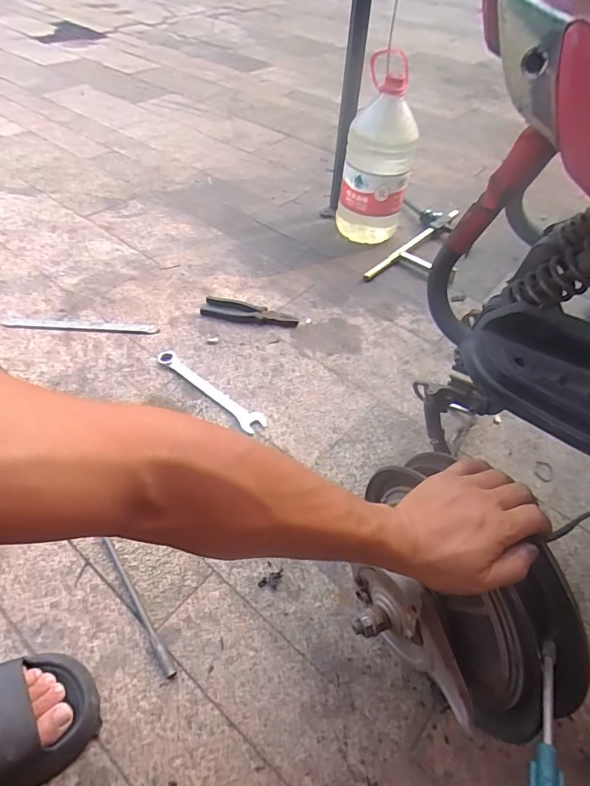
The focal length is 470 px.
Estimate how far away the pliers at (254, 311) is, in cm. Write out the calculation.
Edges: (203, 304), (297, 324)
Actual size across the line of sight ≈ 20.1 cm
Size in pixels = sqrt((297 - 203)^2 + (324 - 304)^2) = 96 px
Depth = focal length * actual size / size in pixels = 470 * 20.1 / 96 = 98.4 cm
